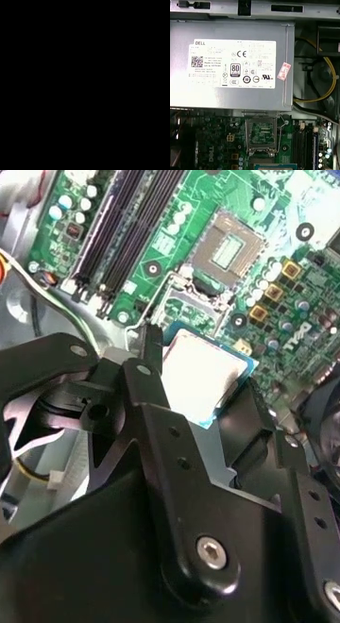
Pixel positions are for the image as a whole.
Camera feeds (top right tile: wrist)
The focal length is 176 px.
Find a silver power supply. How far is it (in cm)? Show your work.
Location: (221, 62)
Opposite edges: (216, 108), (220, 20)
Apparent size = sqrt((220 - 216)**2 + (108 - 20)**2) = 88 px
Actual size ~ 7.8 cm
Distance from the camera = focal length * actual size / apparent size = 176 * 7.8 / 88 = 15.6 cm
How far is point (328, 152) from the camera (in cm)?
28.9
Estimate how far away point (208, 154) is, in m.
0.29
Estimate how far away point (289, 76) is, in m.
0.15
